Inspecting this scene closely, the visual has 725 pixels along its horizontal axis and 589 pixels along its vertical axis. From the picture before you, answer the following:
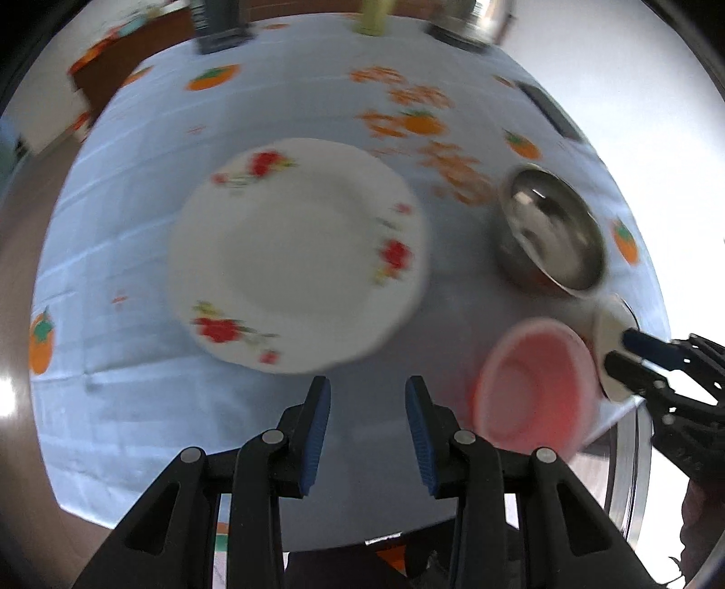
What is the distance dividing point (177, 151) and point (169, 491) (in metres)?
0.341

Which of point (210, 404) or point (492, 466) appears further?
point (210, 404)

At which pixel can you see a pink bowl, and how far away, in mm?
(535, 385), 208 mm

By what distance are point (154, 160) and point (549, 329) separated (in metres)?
0.436

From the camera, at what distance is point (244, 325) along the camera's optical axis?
16.6 centimetres

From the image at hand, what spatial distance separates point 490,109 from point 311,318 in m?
0.400

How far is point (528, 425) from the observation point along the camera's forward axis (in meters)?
0.199

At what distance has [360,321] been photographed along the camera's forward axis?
0.174 metres

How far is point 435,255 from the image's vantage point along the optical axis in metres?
0.227

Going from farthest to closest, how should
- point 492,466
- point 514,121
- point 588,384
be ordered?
point 514,121
point 588,384
point 492,466

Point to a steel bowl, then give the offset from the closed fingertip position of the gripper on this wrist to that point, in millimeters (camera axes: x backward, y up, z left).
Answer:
(550, 239), offset (-89, 105, -179)

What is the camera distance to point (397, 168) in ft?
0.809

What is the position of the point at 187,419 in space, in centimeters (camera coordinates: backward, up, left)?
(-17.2, -8.3, 13.8)

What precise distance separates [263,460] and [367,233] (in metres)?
0.171

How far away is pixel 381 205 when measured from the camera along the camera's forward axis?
196 millimetres

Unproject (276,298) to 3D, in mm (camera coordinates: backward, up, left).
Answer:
(-198, 10, 65)

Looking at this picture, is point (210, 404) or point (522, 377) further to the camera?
point (522, 377)

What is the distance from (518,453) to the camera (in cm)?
7.0

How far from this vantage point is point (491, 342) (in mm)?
214
